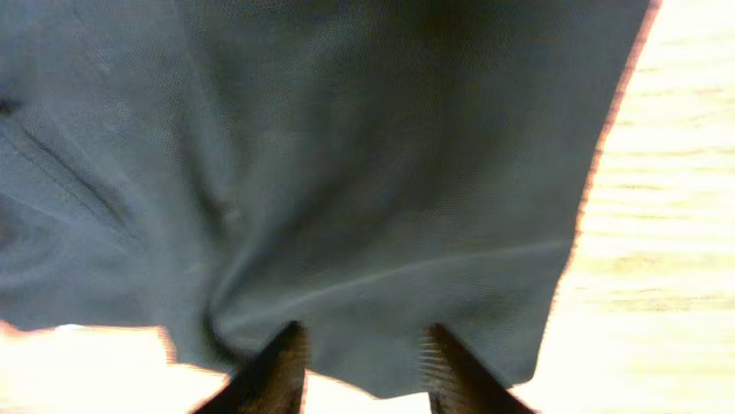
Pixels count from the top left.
Prompt: ok so point column 316, row 77 and point column 631, row 359, which one is further away from the camera in this shot
Response: Point column 631, row 359

